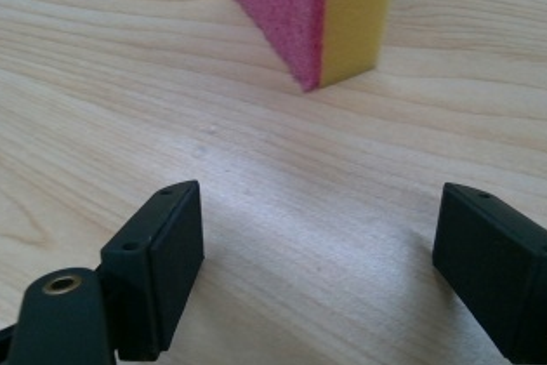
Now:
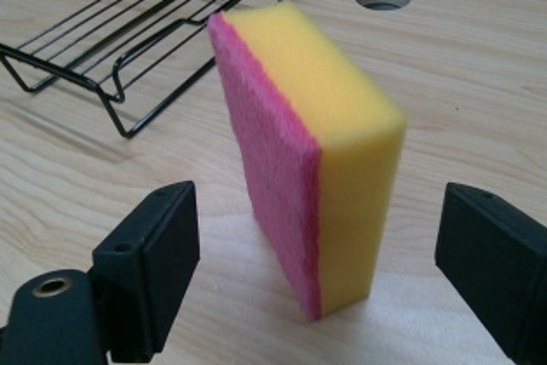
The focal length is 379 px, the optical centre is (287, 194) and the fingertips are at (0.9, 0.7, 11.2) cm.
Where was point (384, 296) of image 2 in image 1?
[394, 68]
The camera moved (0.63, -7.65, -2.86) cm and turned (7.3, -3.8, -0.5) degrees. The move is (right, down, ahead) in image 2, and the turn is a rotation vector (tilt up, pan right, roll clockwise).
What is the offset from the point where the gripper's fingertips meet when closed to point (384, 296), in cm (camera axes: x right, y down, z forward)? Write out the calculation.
Match in image 1: (394, 68)
Lens distortion: small
With the camera's turn undone = (394, 68) rotated by (-7.3, 3.8, 0.5) degrees = (419, 119)
Parallax in y = 119 - 296 = -177 px
Pixels from centre = 119 - 194 = -75 px
Depth = (focal length · move down - pixels from centre · move ahead) / parallax = (379 · (-7.65) - (-75) · (-2.86)) / (-177) = (-2899.35 - 214.5) / (-177) = -3113.85 / (-177) = 17.6 cm
Right of the camera = (x - centre x) · depth / focal length = (384 - 287) · 17.6 / 379 = 4.5 cm
Down from the camera = (y - centre y) · depth / focal length = (296 - 194) · 17.6 / 379 = 4.7 cm
Offset = (right, down, depth) - fingertips = (4.5, 4.7, 17.6) - (0.9, 0.7, 11.2) = (3.6, 4.0, 6.4) cm
Between the fingers? no
